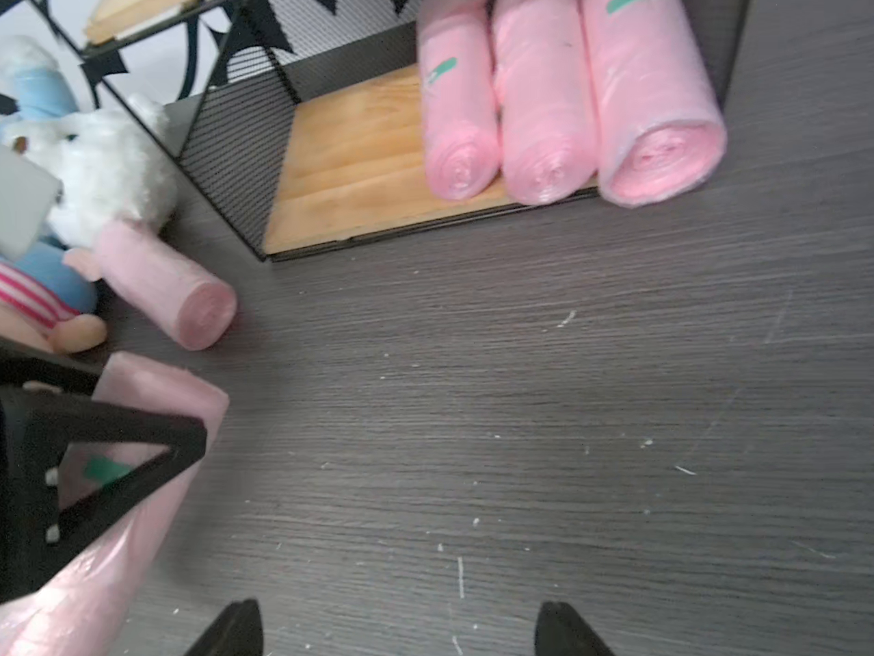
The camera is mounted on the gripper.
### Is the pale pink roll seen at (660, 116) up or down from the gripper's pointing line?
up

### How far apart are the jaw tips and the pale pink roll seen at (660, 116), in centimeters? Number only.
22.2

